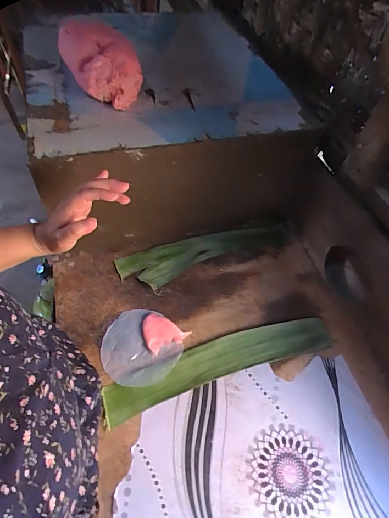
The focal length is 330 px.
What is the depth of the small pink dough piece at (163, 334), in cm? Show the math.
Opposite edges: (143, 320), (182, 342)
Real span ≈ 8.3 cm
Apparent span = √((182 - 143)² + (342 - 320)²) = 45 px
Depth = focal length · real span / apparent span = 330 · 8.3 / 45 = 60.9 cm
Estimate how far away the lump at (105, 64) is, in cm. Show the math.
Opposite edges: (69, 19), (127, 109)
Real span ≈ 19.7 cm
Apparent span = √((127 - 69)² + (109 - 19)²) = 107 px
Depth = focal length · real span / apparent span = 330 · 19.7 / 107 = 60.8 cm
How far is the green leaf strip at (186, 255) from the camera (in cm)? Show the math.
Opposite edges: (121, 280), (285, 232)
Real span ≈ 38.1 cm
Apparent span = √((285 - 121)² + (280 - 232)²) = 171 px
Depth = focal length · real span / apparent span = 330 · 38.1 / 171 = 73.5 cm
